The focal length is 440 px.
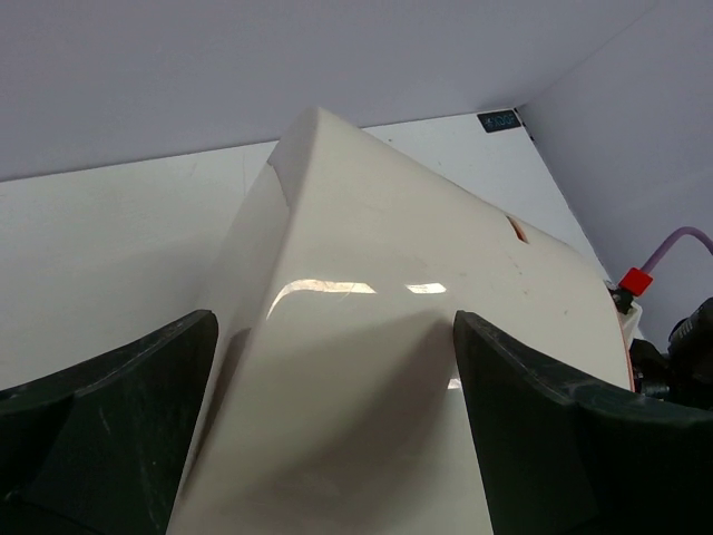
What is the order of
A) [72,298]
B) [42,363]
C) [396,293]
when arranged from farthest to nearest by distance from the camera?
[72,298]
[42,363]
[396,293]

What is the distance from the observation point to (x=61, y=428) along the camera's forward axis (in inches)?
2.84

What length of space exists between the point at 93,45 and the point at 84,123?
0.07 metres

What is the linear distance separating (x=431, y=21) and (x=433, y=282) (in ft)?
1.11

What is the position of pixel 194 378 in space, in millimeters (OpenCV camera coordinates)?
(-46, 32, 129)

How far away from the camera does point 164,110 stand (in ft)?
1.10

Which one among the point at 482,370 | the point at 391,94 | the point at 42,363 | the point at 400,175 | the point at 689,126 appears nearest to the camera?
the point at 482,370

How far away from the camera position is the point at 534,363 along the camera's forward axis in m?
0.10

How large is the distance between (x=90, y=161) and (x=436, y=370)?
1.106ft

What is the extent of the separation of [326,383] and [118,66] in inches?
10.27

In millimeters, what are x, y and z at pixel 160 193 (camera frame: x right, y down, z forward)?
(-162, -68, 378)

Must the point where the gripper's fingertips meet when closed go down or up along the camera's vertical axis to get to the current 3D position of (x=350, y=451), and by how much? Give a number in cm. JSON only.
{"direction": "down", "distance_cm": 3.8}

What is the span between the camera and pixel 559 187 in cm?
78.8

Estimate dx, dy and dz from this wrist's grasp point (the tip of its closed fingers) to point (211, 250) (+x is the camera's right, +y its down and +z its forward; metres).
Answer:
(-0.115, -0.036, 0.233)

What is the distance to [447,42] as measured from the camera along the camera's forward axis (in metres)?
0.44

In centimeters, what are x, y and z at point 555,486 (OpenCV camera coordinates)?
(3.6, 3.8, 7.6)

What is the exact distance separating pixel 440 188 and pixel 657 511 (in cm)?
14.7

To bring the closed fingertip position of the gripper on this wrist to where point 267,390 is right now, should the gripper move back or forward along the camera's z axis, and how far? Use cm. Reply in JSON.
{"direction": "back", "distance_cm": 2.6}

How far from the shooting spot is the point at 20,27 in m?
0.22

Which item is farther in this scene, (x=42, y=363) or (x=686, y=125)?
(x=686, y=125)

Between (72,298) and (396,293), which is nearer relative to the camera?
(396,293)

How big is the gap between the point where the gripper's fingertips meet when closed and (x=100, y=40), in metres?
0.23

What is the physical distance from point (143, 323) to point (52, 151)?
143 millimetres

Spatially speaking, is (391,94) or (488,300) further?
(391,94)

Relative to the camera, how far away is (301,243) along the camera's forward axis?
0.14m

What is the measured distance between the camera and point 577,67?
2.322 feet

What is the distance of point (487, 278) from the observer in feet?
0.54
